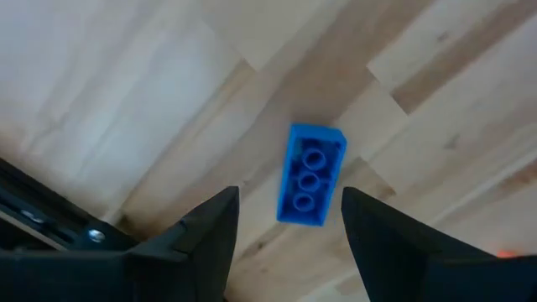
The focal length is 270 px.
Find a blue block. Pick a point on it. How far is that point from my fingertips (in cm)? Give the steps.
Where the fingertips would meet: at (295, 201), depth ≈ 11.0 cm
Blue block: at (317, 142), depth ≈ 16.4 cm
Ahead = object depth - fingertip depth = 16.4 - 11.0 = 5.4 cm
Right of the fingertips ≈ 1.8 cm
Down from the fingertips ≈ -2.6 cm
Straight-line distance = sqrt(ahead^2 + right^2 + down^2) = sqrt(5.4^2 + 1.8^2 + (-2.6)^2) = 6.3 cm
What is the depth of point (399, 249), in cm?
7.0
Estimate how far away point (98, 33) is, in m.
0.157
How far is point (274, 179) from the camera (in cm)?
19.6
